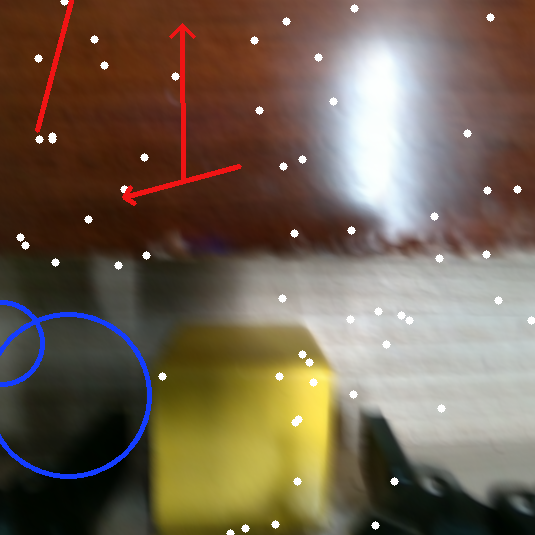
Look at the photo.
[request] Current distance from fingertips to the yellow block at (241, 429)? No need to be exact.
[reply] The fingertips are 5 cm from the yellow block at (241, 429).
